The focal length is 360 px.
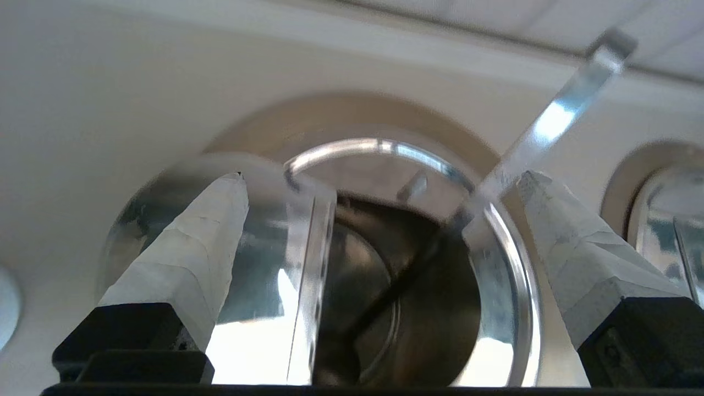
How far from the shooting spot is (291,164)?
0.242 m

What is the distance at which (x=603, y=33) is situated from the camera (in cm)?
31.5

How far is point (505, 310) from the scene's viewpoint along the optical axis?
26.7cm

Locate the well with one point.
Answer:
(418, 308)

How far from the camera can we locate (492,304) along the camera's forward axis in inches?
10.55

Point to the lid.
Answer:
[270, 236]

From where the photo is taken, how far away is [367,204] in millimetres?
259
